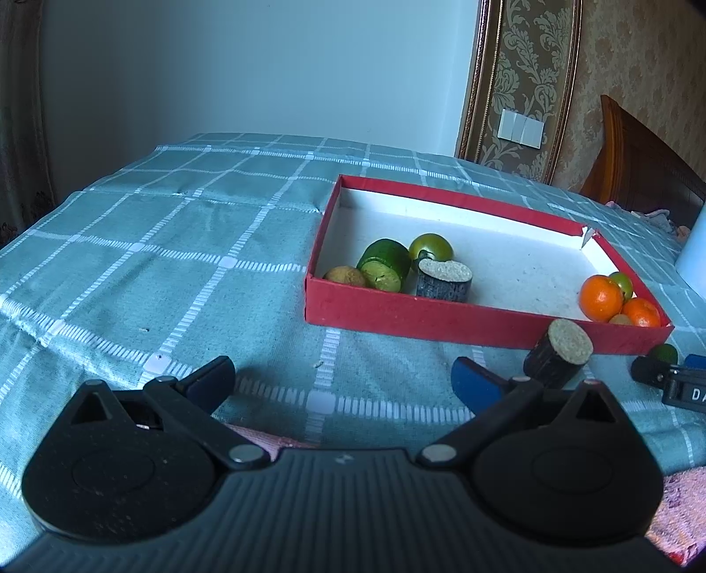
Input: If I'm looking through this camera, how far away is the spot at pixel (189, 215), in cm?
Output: 29.8 centimeters.
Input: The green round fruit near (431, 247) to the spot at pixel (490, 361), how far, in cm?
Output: 9.0 centimeters.
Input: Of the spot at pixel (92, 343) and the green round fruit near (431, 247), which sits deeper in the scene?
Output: The green round fruit near (431, 247).
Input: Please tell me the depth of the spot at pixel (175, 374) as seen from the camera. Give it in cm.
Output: 15.0 centimeters.
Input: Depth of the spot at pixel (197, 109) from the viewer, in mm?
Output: 724 millimeters.
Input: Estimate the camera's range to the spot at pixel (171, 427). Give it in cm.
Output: 7.1 centimeters.
